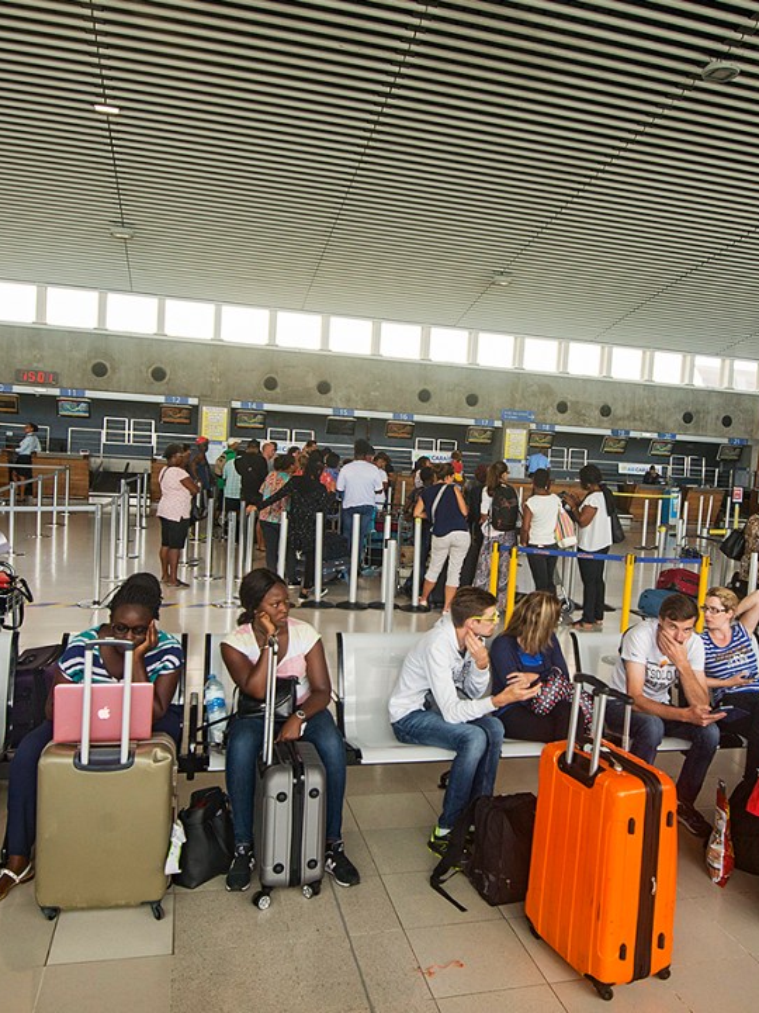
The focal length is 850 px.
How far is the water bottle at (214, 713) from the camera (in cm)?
361.5
